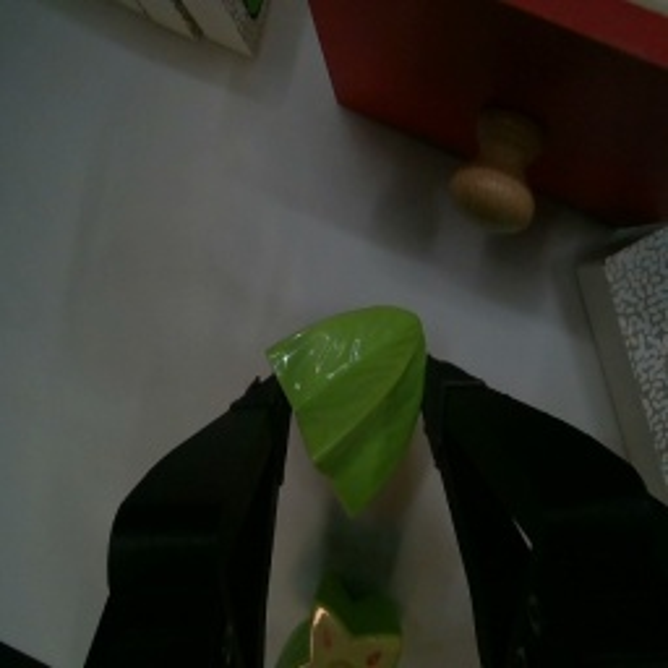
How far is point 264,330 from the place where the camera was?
164 millimetres

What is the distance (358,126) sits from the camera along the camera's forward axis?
0.158 m

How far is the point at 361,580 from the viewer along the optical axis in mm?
164

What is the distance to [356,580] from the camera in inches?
6.47

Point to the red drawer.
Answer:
[536, 74]

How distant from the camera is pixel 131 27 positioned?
0.168m

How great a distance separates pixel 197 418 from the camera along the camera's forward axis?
0.552 ft
